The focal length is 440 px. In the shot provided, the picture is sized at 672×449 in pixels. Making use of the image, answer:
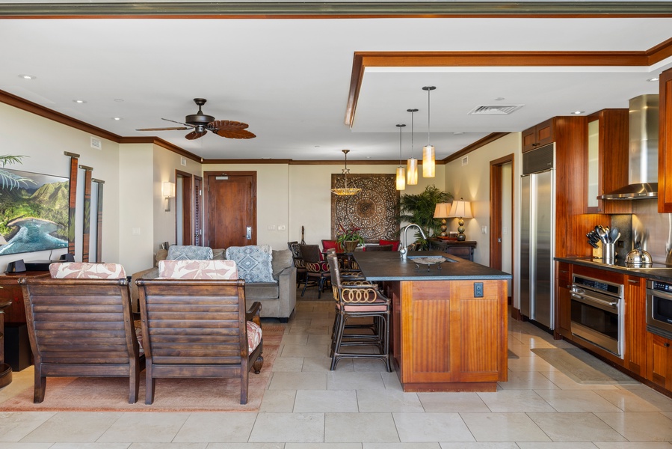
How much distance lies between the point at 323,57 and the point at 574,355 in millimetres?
3488

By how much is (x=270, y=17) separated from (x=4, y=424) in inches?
116

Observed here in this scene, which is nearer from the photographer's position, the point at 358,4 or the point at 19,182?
the point at 358,4

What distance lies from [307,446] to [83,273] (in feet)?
6.05

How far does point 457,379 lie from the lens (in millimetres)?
3195

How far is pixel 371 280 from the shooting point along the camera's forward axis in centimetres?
324

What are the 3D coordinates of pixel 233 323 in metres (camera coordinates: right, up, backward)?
(-0.66, -0.64, -2.83)

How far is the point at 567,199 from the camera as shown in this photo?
467cm

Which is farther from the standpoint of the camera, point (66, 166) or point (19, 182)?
point (66, 166)

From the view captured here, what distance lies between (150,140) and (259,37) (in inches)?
171

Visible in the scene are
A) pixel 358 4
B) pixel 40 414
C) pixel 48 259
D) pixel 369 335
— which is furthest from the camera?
pixel 48 259

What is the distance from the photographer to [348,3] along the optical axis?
2.32 meters

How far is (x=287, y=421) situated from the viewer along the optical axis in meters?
2.75

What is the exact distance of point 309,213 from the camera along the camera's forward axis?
31.3 feet

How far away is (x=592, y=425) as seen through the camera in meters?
2.69

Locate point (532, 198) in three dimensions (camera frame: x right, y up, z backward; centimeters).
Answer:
(229, 30, -511)

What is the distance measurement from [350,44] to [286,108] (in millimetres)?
2011

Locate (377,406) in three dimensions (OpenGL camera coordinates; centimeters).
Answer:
(28, -123, -297)

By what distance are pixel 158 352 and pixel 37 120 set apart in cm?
342

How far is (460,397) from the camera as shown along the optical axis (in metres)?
3.12

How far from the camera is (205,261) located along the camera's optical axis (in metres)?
3.20

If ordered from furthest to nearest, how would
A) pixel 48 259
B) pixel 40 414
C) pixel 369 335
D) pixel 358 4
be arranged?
pixel 48 259, pixel 369 335, pixel 40 414, pixel 358 4

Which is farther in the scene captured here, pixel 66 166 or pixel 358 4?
pixel 66 166
